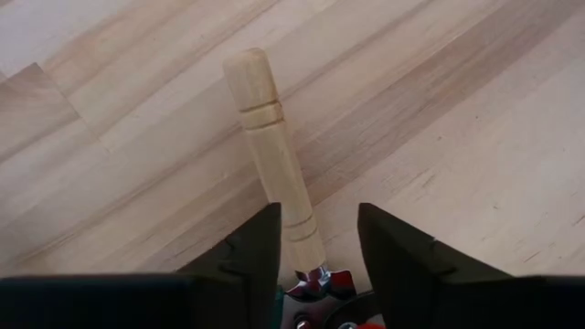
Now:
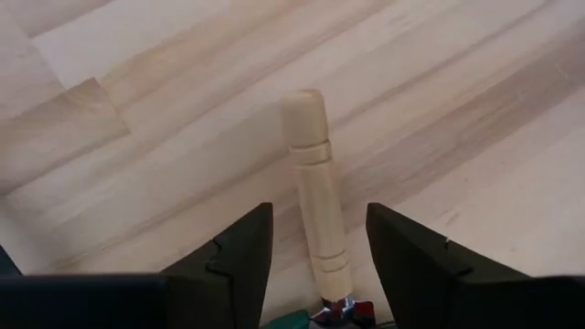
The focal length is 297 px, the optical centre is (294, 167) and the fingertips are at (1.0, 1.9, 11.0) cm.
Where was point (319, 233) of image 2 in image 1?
[280, 199]
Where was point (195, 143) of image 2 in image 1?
[149, 121]
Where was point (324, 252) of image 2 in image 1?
[289, 220]
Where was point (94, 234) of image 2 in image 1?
[55, 225]
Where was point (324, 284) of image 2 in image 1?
[293, 255]
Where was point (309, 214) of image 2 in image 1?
[266, 178]
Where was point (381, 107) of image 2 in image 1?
[341, 68]
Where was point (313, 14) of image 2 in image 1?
out of view
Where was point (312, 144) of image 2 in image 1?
[258, 106]
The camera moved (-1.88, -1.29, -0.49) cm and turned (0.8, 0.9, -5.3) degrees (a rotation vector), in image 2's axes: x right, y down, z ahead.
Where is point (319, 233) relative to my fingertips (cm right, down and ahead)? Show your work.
Same point in image 1: (280, 199)
Lens distortion: small
Without the rotation = (280, 199) rotated by (-0.8, -0.9, 5.3) degrees = (272, 202)
Disparity in x = 272 - 319 = -47 px
Pixels from centre = 272 - 294 = -22 px
Depth = (focal length × move right - pixels from centre × move ahead) / disparity = (297 × (-1.88) - (-22) × (-0.49)) / (-47) = (-558.36 - 10.78) / (-47) = -569.14 / (-47) = 12.1 cm
Right of the camera = (x - centre x) × depth / focal length = (319 - 294) × 12.1 / 297 = 1.0 cm
Down from the camera = (y - centre y) × depth / focal length = (233 - 167) × 12.1 / 297 = 2.7 cm
Offset = (right, down, depth) - fingertips = (1.0, 2.7, 12.1) - (1.0, 1.9, 11.0) = (0.0, 0.8, 1.1) cm
Between the fingers? maybe
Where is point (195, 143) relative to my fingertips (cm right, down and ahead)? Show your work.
Same point in image 1: (149, 121)
Lens distortion: small
Without the rotation = (149, 121) rotated by (-0.8, -0.9, 5.3) degrees = (148, 111)
Disparity in x = 148 - 195 = -47 px
Pixels from centre = 148 - 294 = -146 px
Depth = (focal length × move right - pixels from centre × move ahead) / disparity = (297 × (-1.88) - (-146) × (-0.49)) / (-47) = (-558.36 - 71.54) / (-47) = -629.9 / (-47) = 13.4 cm
Right of the camera = (x - centre x) × depth / focal length = (195 - 294) × 13.4 / 297 = -4.5 cm
Down from the camera = (y - centre y) × depth / focal length = (143 - 167) × 13.4 / 297 = -1.1 cm
Offset = (right, down, depth) - fingertips = (-4.5, -1.1, 13.4) - (1.0, 1.9, 11.0) = (-5.5, -3.0, 2.4) cm
Between the fingers? no
